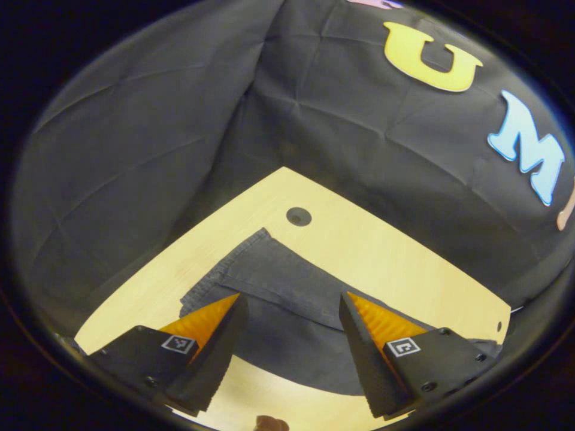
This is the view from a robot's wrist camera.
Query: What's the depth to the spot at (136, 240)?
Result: 47.4 cm
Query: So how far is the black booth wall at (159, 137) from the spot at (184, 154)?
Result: 11.1 cm
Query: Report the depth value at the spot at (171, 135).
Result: 46.6 cm
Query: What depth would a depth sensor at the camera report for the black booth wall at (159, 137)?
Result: 45.0 cm
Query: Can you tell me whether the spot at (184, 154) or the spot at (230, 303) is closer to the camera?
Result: the spot at (230, 303)
